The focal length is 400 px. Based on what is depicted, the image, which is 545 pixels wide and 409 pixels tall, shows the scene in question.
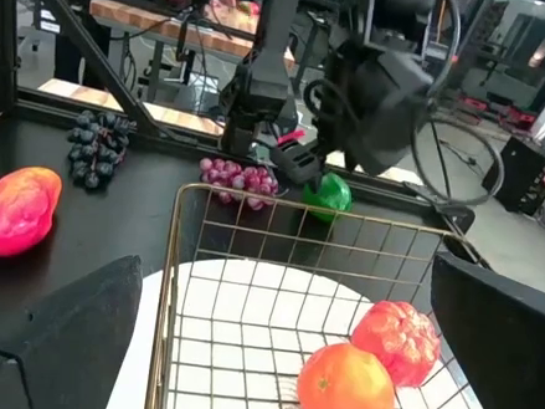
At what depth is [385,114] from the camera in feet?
1.18

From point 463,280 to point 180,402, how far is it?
0.27m

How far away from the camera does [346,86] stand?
0.39 metres

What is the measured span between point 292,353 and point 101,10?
1437mm

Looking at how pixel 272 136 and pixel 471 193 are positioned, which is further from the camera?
pixel 471 193

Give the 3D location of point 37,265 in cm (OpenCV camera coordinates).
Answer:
(-21.7, 5.6, 36.2)

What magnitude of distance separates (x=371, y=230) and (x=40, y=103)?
20.91 inches

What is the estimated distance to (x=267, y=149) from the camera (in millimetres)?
651

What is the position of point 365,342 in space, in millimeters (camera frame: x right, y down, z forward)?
(81, 120, 354)

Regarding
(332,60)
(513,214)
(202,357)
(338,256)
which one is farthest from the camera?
(513,214)

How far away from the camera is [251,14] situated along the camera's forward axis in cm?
162.7

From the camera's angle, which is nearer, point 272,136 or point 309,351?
point 309,351

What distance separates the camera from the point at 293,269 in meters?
0.48

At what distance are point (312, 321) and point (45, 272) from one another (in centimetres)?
25.9

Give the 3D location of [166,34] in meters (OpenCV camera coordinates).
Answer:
(-0.381, -0.612, 1.443)

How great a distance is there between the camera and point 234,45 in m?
1.47

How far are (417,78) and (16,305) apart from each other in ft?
1.28

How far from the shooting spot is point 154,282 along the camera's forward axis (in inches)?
15.30

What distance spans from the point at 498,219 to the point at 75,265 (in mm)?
3328

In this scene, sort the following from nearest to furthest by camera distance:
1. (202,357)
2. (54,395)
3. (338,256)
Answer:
(54,395), (202,357), (338,256)

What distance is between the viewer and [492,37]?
4432mm

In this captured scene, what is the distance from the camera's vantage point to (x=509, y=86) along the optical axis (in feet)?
14.75

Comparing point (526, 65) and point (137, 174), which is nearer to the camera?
point (137, 174)
